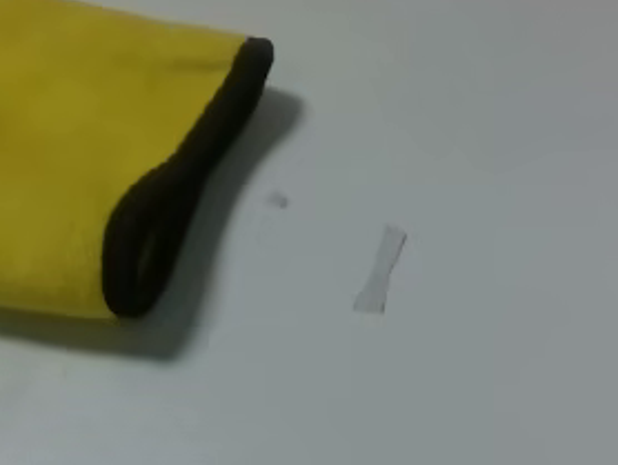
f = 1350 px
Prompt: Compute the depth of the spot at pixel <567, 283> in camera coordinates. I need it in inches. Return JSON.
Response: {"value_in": 19.9}

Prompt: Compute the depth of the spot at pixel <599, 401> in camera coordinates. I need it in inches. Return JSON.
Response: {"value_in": 18.4}

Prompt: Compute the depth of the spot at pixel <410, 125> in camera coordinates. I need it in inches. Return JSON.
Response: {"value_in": 22.2}

